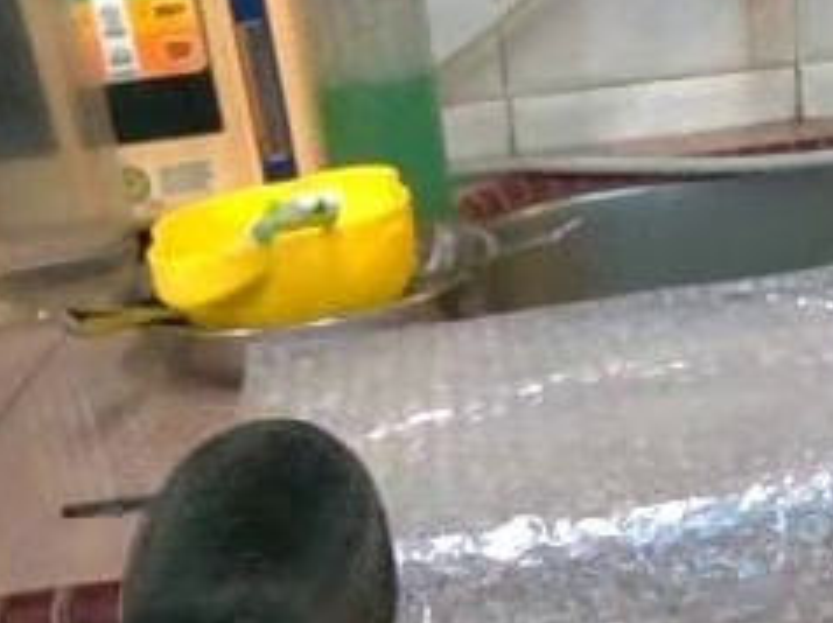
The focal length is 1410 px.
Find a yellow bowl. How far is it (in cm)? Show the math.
Position in the image: (309, 250)
Endpoints: (156, 280), (416, 224)
Size in pixels = √((416 − 156)² + (280 − 224)²) = 266 px
Actual size ≈ 10.7 cm
Distance from the camera = focal length × actual size ÷ size in pixels = 1410 × 10.7 ÷ 266 = 56.7 cm
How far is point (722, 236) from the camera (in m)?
0.86
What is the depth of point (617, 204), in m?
0.85
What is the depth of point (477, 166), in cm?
88.0
